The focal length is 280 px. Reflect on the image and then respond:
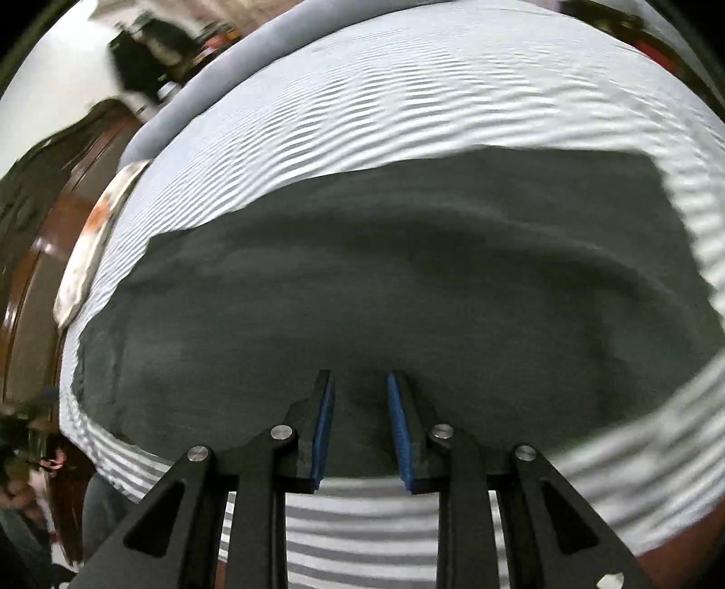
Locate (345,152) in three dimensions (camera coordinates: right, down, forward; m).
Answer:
(-0.012, -0.124, 0.199)

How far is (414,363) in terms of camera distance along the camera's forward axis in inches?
4.88

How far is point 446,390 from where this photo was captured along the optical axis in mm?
114

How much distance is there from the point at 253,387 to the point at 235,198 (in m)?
0.195

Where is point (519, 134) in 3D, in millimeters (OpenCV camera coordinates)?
(110, -119, 141)

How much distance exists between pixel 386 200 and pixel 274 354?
4.50 inches

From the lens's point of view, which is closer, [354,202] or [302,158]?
[354,202]

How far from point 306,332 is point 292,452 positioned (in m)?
0.086

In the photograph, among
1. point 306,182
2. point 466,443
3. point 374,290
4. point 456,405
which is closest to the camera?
point 466,443

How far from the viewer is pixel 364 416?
12.4cm

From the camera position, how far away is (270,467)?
6.2 centimetres

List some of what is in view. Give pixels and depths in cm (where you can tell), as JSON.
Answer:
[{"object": "dark pants", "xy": [408, 290], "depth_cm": 13.8}, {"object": "flowered pillow", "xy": [91, 245]}]

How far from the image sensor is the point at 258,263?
190 millimetres

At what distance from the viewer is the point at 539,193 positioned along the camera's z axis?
0.123m

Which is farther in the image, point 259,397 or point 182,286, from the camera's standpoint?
point 182,286

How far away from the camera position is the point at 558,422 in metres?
0.089

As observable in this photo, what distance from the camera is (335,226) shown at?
0.561 feet

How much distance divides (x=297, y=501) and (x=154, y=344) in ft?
0.681
